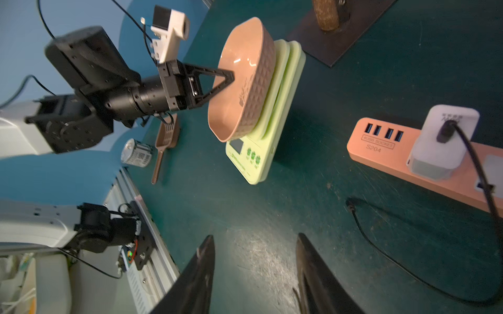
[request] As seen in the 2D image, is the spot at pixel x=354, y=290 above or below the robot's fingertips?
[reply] In the 2D image, the spot at pixel x=354, y=290 is below the robot's fingertips.
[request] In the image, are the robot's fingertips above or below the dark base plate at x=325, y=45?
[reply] In the image, the robot's fingertips are below the dark base plate at x=325, y=45.
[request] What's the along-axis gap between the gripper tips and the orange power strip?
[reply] Something like 12.9 cm.
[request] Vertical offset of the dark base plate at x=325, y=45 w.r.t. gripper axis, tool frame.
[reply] 10.0 cm up relative to the gripper axis.
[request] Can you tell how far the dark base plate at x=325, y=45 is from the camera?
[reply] Depth: 33.2 cm.
